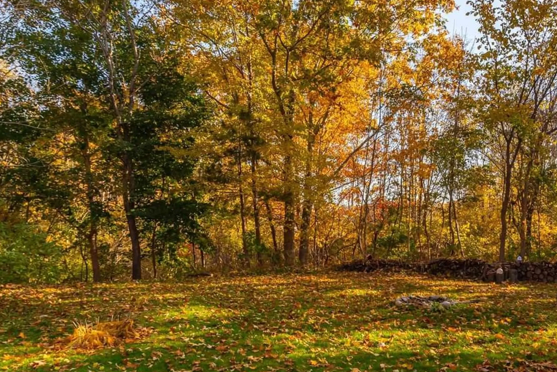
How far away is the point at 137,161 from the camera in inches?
525

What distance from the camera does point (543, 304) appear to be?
24.2ft

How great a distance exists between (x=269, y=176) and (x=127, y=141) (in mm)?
4221

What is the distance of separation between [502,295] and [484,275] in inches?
131

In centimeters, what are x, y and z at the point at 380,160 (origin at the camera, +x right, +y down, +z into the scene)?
(441, -102, 1632)

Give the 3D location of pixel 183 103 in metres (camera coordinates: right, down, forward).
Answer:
(-2.90, -2.57, 14.08)

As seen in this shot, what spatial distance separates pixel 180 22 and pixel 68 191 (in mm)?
6303

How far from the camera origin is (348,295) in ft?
28.2

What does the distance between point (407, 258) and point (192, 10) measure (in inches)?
448

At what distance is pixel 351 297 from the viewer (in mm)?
8337

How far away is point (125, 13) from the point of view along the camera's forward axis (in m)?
13.3

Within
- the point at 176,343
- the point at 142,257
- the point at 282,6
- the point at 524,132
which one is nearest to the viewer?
the point at 176,343

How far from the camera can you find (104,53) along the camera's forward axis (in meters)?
13.2

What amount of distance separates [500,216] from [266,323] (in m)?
15.1

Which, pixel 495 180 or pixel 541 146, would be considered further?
pixel 495 180

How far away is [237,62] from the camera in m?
14.6

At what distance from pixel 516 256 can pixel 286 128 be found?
976cm

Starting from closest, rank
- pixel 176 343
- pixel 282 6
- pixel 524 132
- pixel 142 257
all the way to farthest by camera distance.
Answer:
pixel 176 343
pixel 524 132
pixel 282 6
pixel 142 257

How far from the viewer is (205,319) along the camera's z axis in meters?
6.61

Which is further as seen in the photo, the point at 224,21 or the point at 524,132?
the point at 224,21

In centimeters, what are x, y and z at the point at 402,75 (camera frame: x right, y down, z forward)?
(476, -409, 1483)

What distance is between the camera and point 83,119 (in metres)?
13.8

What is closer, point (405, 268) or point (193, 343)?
point (193, 343)
